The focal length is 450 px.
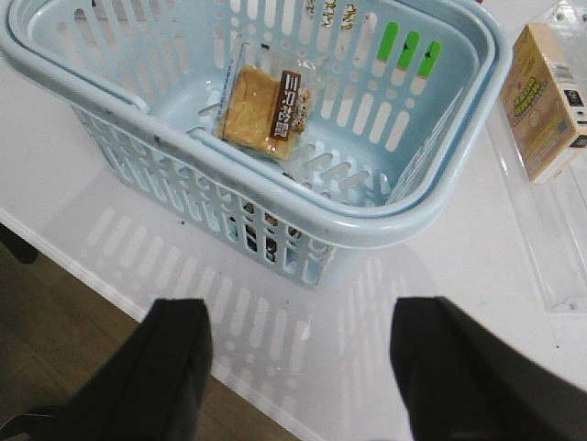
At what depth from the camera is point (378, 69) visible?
402 mm

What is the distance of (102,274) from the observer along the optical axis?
15.78 inches

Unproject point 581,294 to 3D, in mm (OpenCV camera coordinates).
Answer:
(275, 80, 431)

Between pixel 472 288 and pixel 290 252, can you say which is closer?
pixel 290 252

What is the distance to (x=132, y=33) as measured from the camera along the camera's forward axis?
40.2 cm

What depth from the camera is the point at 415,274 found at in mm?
427

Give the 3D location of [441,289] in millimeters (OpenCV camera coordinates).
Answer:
(140, 74, 422)

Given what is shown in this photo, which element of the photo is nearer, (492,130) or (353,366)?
(353,366)

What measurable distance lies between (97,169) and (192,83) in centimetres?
14.1

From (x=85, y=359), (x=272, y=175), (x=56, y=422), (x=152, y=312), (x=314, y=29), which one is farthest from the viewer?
(x=85, y=359)

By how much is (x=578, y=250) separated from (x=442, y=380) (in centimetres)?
45.5

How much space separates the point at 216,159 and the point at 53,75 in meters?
0.116

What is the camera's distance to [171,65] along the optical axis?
46.7cm

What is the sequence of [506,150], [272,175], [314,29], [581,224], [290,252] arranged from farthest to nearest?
[506,150] → [581,224] → [314,29] → [290,252] → [272,175]

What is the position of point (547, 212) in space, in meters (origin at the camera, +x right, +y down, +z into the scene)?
(0.268, 0.003, 0.476)

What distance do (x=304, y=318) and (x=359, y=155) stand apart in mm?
184

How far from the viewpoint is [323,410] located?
361mm

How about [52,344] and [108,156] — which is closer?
[108,156]

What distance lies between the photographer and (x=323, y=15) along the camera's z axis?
15.49 inches

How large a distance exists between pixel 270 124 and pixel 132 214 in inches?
6.18

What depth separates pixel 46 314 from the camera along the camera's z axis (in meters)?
1.120

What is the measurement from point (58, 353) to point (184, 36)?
3.002 feet

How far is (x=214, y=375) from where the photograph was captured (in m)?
0.367
